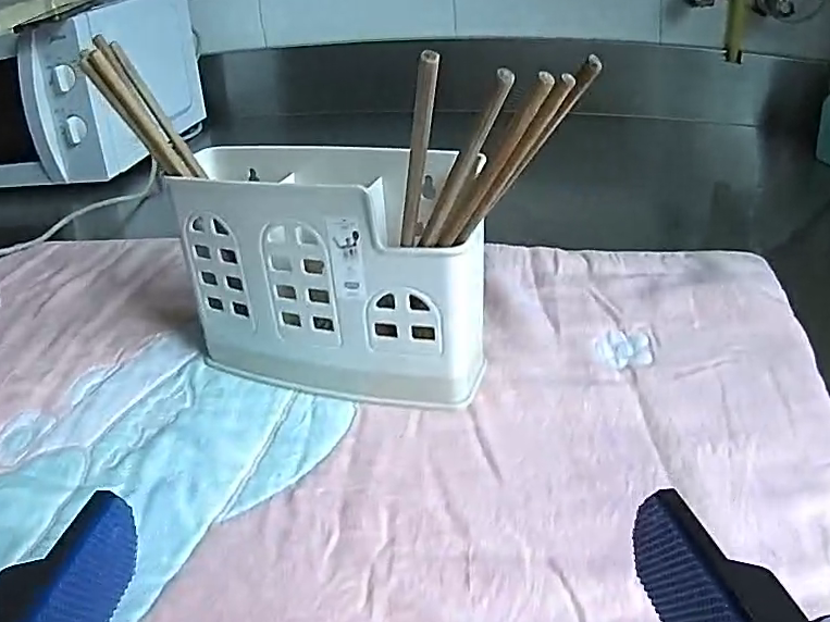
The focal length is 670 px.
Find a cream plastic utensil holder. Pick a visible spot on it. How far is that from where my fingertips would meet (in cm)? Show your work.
Where the fingertips would meet: at (385, 500), depth ≈ 12.9 cm
Cream plastic utensil holder: at (312, 295), depth ≈ 39.7 cm
Ahead = object depth - fingertip depth = 39.7 - 12.9 = 26.8 cm
Right of the fingertips ≈ -4.1 cm
Down from the fingertips ≈ -4.9 cm
Total distance = √(ahead² + right² + down²) = √(26.8² + (-4.1)² + (-4.9)²) = 27.6 cm
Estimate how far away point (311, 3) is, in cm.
103.9
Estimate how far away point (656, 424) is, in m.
0.377
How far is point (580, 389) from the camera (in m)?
0.413
